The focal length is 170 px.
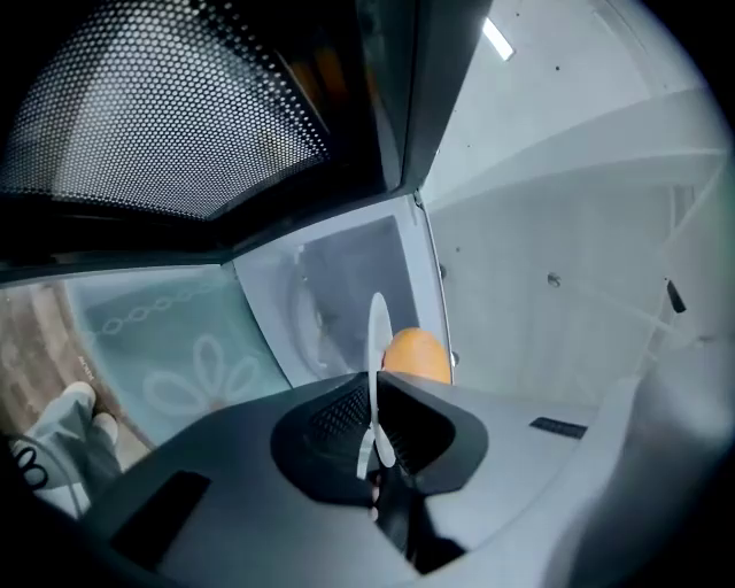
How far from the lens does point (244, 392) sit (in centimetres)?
14.2

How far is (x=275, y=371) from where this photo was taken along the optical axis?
0.626ft

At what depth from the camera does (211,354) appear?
12.2 centimetres

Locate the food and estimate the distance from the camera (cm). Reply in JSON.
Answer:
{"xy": [415, 354], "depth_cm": 12.6}

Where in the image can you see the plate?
(376, 343)

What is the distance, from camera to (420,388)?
7.7 cm

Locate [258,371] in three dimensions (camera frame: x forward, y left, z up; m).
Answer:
(0.169, 0.126, -0.094)

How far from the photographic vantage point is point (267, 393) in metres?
0.17

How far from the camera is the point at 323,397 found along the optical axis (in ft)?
0.22

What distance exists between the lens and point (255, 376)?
6.41 inches

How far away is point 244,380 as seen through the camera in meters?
0.15
